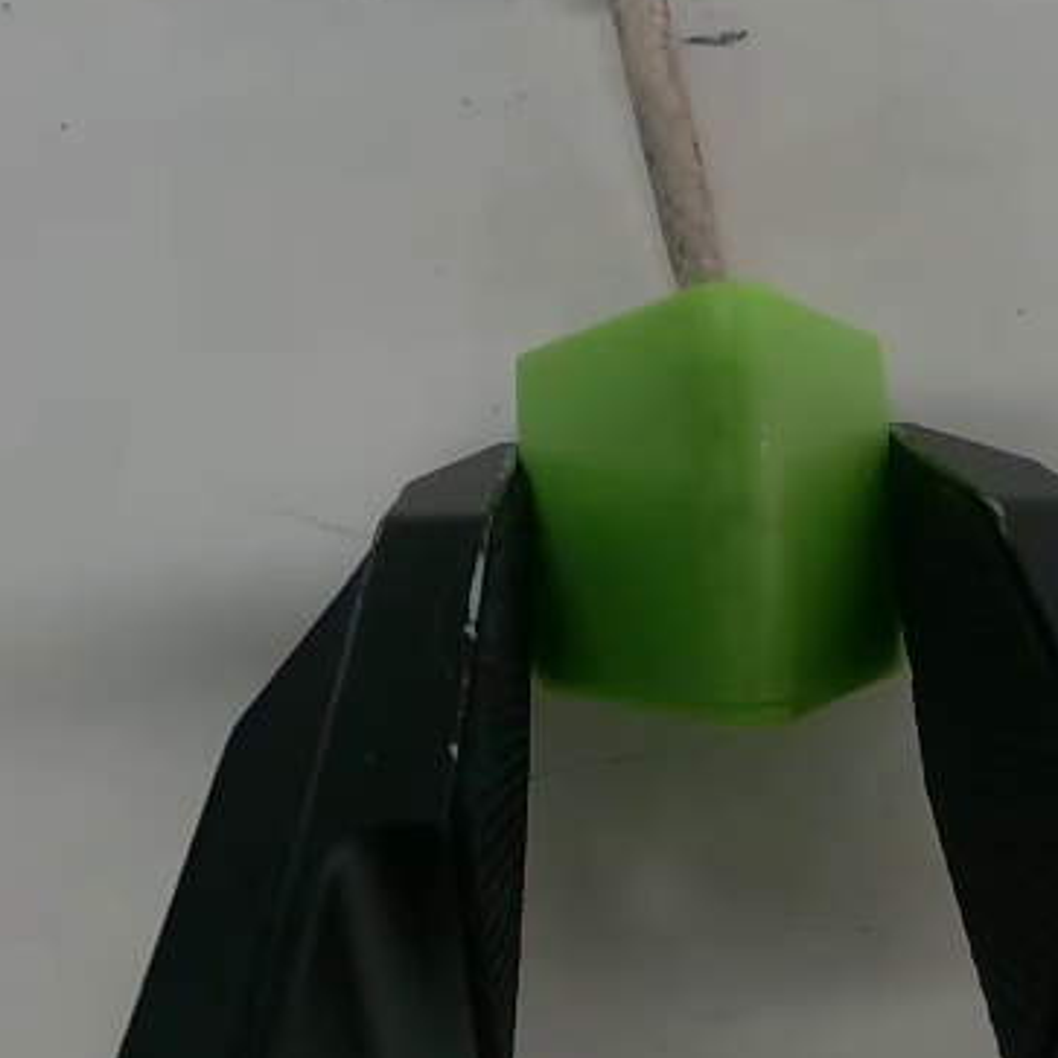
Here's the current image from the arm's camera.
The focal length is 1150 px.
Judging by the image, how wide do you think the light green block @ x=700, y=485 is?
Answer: Close to 2.8 centimetres.
